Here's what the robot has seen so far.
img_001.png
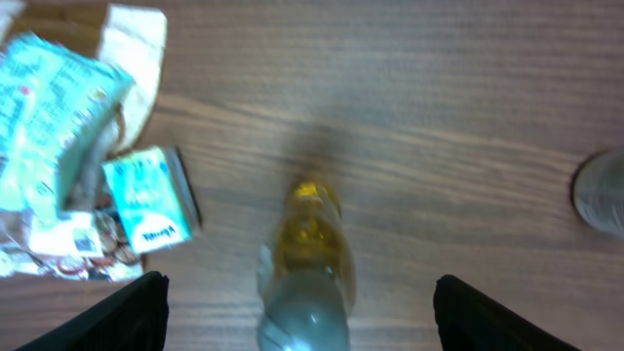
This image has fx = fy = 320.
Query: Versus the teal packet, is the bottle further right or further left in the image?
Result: right
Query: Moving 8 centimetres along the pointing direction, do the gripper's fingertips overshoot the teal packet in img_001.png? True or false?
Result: false
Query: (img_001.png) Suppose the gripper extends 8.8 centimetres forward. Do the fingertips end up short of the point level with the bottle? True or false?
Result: true
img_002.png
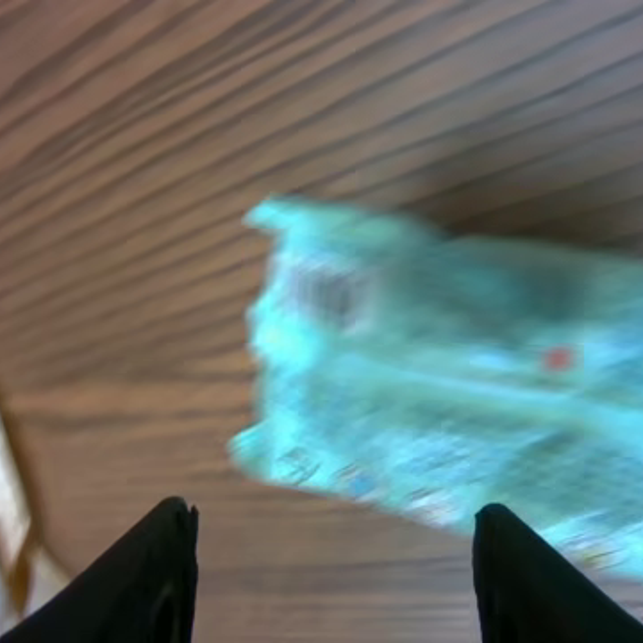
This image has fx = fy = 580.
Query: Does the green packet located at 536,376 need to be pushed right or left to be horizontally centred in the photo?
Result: left
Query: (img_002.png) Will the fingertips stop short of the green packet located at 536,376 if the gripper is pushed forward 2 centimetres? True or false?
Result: true
